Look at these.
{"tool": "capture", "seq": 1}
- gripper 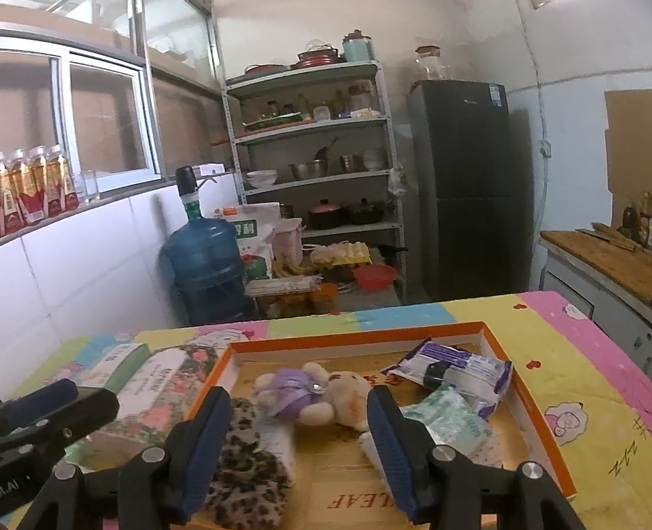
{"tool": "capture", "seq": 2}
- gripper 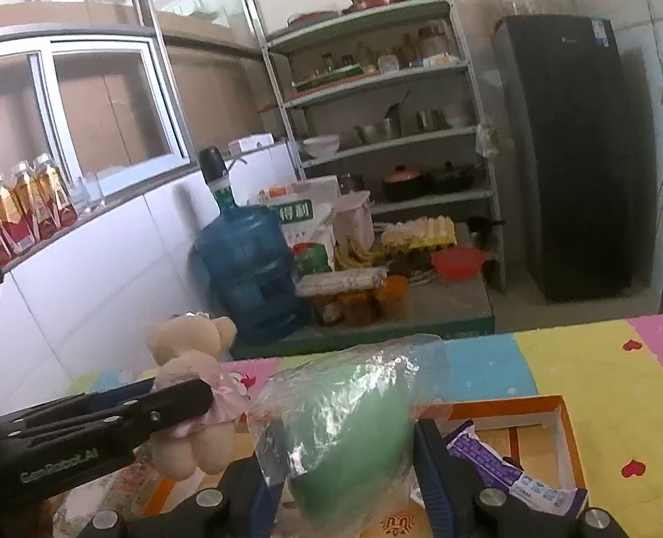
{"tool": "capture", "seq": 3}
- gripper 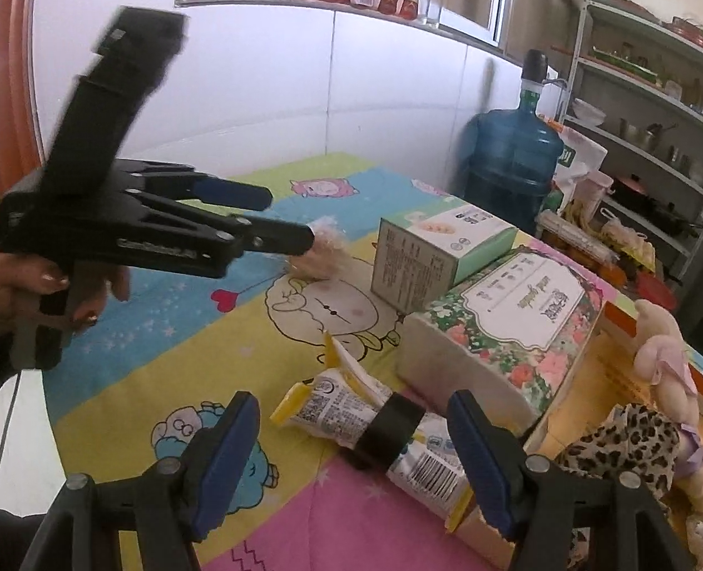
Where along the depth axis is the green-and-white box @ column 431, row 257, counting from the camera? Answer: 20.6 cm.
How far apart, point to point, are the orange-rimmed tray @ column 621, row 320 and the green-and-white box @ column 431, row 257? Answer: 18.6 cm.
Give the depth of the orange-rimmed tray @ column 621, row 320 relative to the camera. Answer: 22.2 cm.
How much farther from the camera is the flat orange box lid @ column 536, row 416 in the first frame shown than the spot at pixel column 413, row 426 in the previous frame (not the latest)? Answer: 8.2 cm.
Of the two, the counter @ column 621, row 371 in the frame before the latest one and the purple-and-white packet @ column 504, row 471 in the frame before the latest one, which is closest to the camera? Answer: The purple-and-white packet.
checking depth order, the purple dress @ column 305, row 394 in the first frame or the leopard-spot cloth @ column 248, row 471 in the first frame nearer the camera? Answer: The leopard-spot cloth.
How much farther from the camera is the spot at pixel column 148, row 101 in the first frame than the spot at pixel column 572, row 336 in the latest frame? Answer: 90.5 cm.
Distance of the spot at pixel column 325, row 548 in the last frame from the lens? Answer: 12.1 cm.
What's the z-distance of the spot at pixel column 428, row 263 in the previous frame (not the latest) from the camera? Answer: 121.1 cm.
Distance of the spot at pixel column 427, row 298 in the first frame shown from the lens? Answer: 214.9 cm.
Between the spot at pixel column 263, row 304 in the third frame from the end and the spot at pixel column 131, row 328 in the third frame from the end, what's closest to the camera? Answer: The spot at pixel column 131, row 328 in the third frame from the end.
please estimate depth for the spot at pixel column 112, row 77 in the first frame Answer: 86.9 cm.
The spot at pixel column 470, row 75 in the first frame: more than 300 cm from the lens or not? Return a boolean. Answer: False
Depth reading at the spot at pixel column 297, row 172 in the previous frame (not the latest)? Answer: 189.9 cm.
